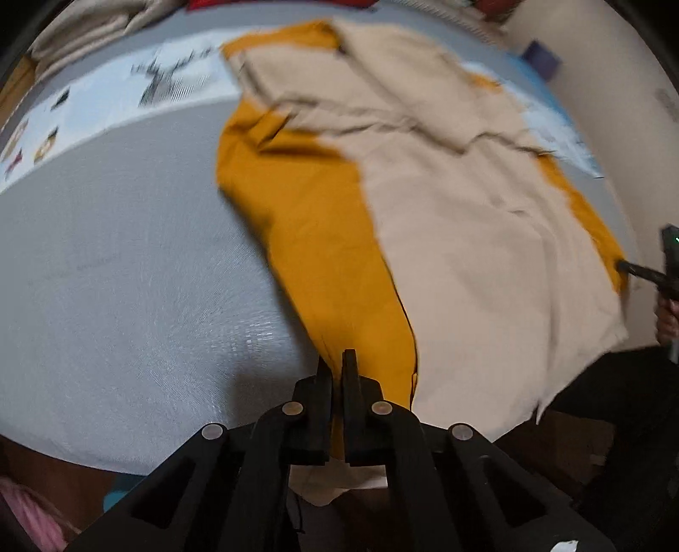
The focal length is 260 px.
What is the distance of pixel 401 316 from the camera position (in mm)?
174

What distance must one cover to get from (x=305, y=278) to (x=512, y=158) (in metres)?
0.366

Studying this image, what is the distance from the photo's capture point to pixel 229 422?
0.526 ft

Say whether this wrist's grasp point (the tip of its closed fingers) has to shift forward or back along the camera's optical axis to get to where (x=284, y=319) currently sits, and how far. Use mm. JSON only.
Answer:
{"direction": "forward", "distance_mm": 59}

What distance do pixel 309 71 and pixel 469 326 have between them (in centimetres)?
33.3

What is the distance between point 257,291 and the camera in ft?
0.624

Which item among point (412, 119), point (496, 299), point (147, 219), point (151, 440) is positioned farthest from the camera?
point (412, 119)

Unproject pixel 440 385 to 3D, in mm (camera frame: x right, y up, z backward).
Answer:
(81, -76, -186)

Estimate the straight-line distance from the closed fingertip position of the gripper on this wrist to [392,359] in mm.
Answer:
44

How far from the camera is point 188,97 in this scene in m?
0.224

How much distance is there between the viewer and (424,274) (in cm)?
19.6

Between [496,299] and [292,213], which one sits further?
[496,299]

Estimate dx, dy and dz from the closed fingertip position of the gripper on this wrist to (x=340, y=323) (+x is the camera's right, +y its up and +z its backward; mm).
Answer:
(2, 15, -17)

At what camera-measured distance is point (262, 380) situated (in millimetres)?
175

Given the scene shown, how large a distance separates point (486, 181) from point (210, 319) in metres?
0.329

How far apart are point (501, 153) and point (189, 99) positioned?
429 mm

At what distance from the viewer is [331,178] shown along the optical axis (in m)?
0.192

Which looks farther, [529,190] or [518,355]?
[529,190]

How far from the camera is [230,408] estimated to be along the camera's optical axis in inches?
6.42

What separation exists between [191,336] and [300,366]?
3.34 inches

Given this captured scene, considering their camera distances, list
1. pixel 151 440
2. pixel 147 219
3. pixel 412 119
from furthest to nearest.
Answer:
pixel 412 119 > pixel 147 219 > pixel 151 440

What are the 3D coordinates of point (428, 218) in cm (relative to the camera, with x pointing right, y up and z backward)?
(7.7, 6.0, -20.7)

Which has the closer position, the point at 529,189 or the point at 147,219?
the point at 147,219

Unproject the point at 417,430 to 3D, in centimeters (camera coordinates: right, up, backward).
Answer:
(2.3, -4.1, -6.5)

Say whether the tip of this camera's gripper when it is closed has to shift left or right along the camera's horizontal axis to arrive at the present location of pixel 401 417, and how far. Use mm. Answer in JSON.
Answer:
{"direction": "right", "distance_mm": 20}

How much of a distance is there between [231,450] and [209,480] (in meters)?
0.016

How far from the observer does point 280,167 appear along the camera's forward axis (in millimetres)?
189
